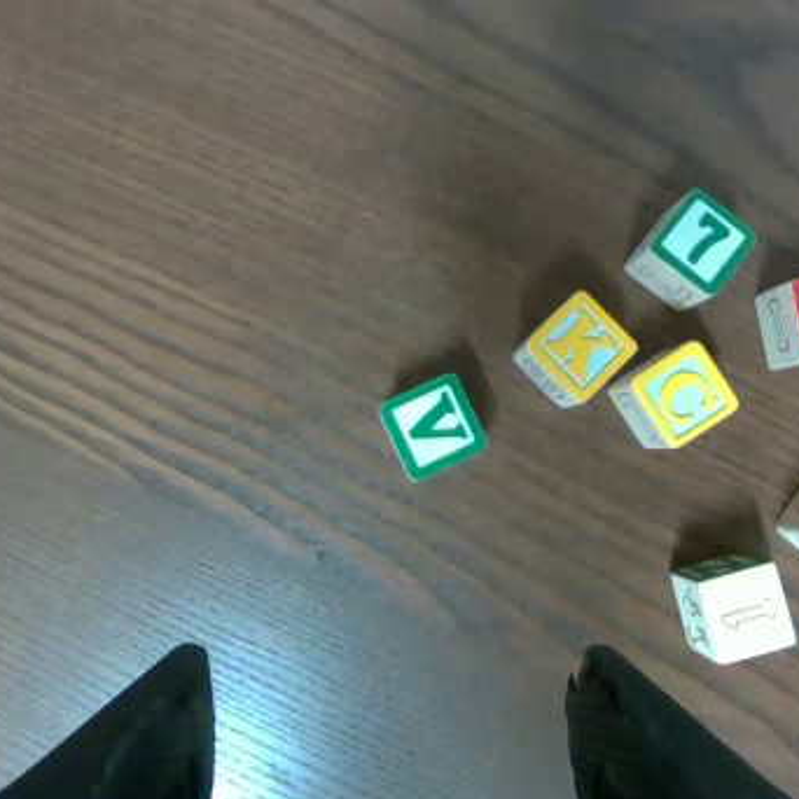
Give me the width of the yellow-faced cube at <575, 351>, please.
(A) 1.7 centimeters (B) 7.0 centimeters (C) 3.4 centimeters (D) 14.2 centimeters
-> C
